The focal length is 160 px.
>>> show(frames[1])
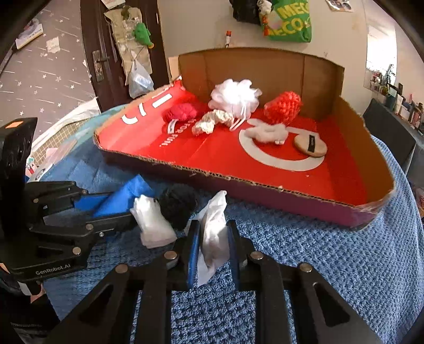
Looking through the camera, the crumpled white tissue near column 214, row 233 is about 0.109 m away.
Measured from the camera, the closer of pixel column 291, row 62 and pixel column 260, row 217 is pixel column 260, row 217.
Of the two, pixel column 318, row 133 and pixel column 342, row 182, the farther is pixel column 318, row 133.
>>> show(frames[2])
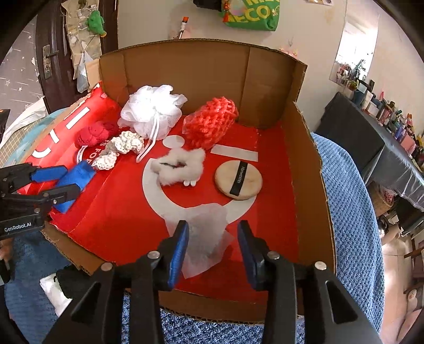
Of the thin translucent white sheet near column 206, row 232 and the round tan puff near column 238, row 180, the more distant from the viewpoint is the round tan puff.
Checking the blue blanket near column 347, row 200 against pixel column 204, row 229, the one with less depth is pixel column 204, row 229.
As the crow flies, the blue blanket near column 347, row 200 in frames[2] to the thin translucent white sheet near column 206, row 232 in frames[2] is 0.212 m.
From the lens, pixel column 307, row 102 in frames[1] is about 0.257 m away.
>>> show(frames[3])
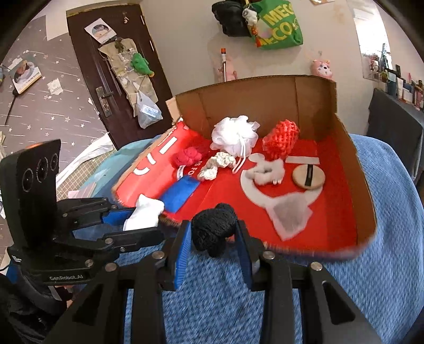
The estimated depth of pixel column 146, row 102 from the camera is 1.116 m.
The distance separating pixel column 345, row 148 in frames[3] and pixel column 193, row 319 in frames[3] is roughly 0.285 m.
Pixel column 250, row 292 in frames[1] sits 0.099 m from the camera.
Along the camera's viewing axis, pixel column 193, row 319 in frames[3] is 0.126 m out.
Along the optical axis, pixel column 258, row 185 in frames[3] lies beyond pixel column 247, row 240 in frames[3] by 0.148 m.
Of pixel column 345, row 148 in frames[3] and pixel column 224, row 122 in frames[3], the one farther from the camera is pixel column 224, row 122 in frames[3].
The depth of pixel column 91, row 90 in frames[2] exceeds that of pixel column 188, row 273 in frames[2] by 0.094 m.
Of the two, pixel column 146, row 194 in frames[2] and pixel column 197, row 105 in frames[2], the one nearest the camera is pixel column 146, row 194 in frames[2].
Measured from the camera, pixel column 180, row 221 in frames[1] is 0.137 m away.
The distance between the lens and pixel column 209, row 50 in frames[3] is 0.982 m.
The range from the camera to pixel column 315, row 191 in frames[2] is 0.103 m.
